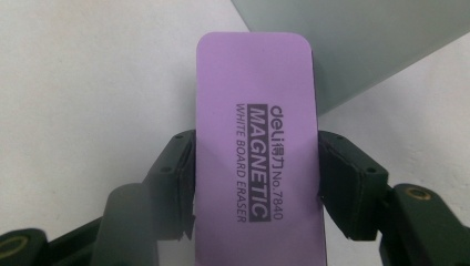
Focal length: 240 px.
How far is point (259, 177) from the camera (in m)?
0.08
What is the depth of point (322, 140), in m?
0.08
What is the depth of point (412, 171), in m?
0.14
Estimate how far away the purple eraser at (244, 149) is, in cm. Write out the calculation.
True span: about 4.1 cm
Endpoints: (196, 149), (316, 149)
Apparent span = 316 - 196 = 120 px
Distance from the camera = focal length * true span / apparent span = 240 * 4.1 / 120 = 8.2 cm
